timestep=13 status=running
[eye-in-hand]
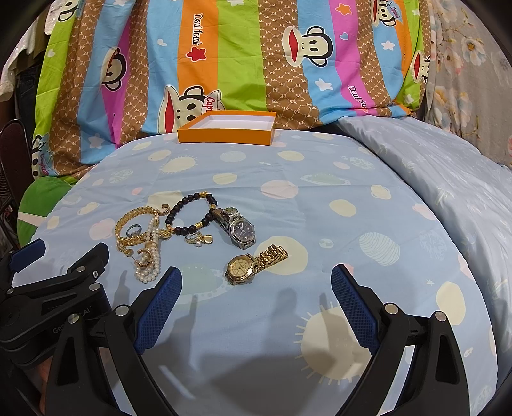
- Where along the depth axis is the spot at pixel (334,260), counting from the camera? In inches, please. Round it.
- 7 in
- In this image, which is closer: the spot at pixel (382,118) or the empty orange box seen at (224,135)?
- The empty orange box seen at (224,135)
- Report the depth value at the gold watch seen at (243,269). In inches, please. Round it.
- 6 in
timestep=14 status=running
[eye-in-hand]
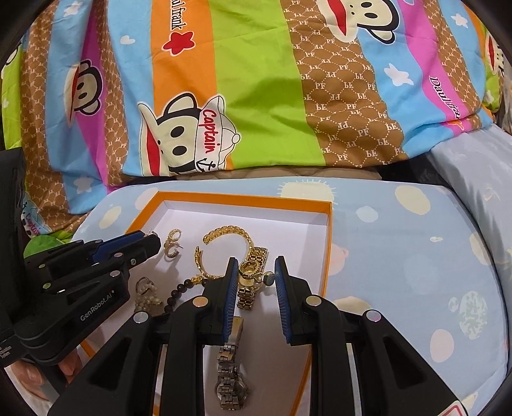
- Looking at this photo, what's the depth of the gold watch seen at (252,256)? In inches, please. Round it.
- 7 in
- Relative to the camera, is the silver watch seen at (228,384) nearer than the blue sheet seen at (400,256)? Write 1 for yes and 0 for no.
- 1
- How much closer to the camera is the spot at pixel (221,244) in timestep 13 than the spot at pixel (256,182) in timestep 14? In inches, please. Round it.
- 3 in
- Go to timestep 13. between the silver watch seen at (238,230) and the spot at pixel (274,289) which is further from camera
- The silver watch seen at (238,230)
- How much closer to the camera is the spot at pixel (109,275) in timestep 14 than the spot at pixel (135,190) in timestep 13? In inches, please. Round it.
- 7 in
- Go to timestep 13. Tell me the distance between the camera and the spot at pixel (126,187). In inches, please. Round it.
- 11 in
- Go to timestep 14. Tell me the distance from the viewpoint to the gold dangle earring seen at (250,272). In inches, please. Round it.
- 6 in
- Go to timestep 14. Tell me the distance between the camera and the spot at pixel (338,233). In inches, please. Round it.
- 7 in
